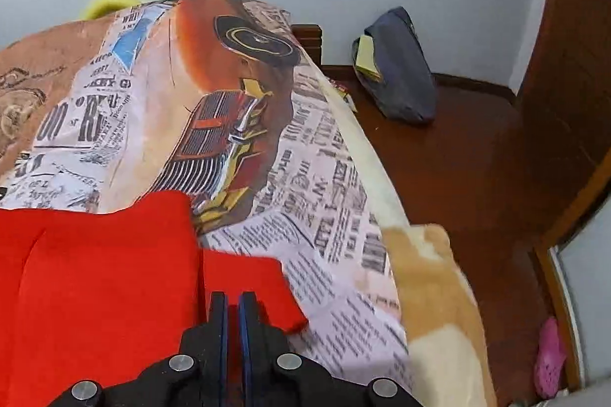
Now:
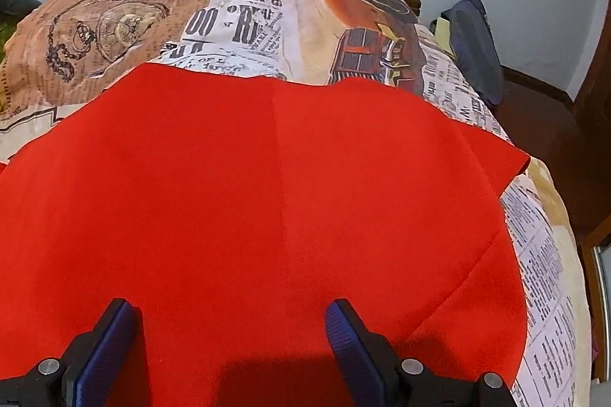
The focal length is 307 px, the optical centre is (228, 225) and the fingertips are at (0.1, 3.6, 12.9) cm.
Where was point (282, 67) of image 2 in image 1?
[108, 175]
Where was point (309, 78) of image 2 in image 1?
[132, 186]
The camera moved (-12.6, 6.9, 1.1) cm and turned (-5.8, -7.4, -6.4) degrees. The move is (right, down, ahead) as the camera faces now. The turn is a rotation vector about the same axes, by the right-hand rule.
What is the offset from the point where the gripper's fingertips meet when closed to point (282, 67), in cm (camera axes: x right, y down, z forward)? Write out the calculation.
Same point in image 1: (108, 175)
Lens distortion: too large to triangulate
Depth by eye ≈ 26.8 cm
Right of the camera ≈ 5.4 cm
Down from the camera ≈ -15.4 cm
From the fingertips = (right, down, depth) − fingertips = (5.4, -15.4, 26.8) − (0.1, 3.6, 12.9) = (5.3, -19.0, 13.9) cm
If I closed now, would that point be between the fingertips? no
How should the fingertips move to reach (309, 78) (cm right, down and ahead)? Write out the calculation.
Same point in image 1: (132, 186)
Lens distortion: too large to triangulate
Depth by eye ≈ 27.9 cm
Right of the camera ≈ 8.3 cm
Down from the camera ≈ -15.0 cm
From the fingertips = (right, down, depth) − fingertips = (8.3, -15.0, 27.9) − (0.1, 3.6, 12.9) = (8.2, -18.6, 15.0) cm
If I closed now, would that point be between the fingertips? no
